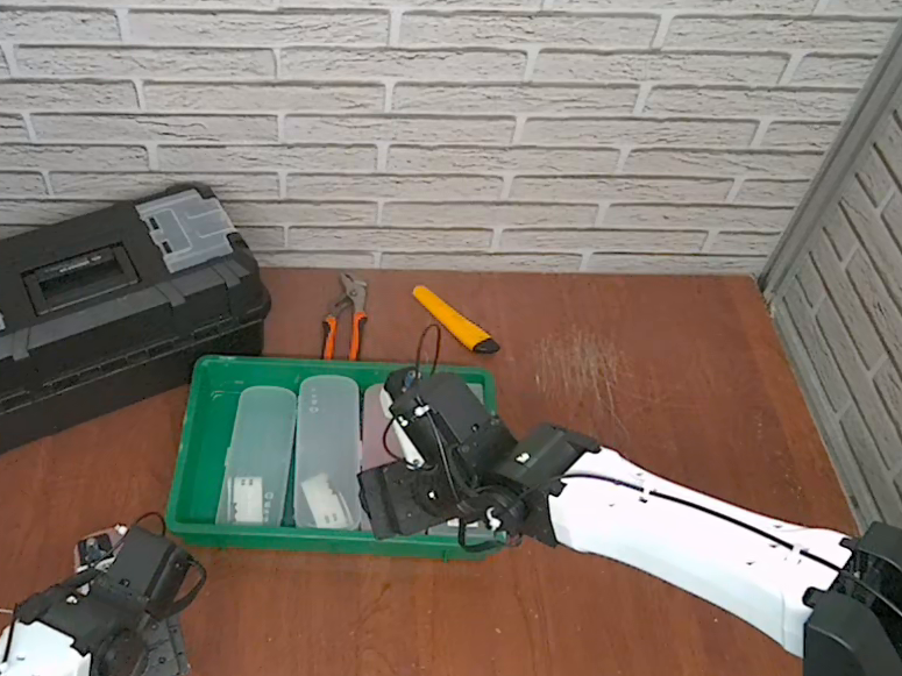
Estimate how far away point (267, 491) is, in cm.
98.5
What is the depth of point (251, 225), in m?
1.20
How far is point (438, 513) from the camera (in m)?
0.75
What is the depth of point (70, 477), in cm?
102.8
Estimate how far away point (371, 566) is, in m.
0.95
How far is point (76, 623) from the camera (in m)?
0.61
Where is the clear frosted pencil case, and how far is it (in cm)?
(253, 491), 98.0 cm
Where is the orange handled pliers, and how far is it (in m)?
(356, 290), 1.205 m
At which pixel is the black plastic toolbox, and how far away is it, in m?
(4, 336), 0.928 m
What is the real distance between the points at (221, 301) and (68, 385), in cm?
20.2
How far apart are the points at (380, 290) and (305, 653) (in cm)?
53.5
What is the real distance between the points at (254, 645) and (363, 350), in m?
0.42
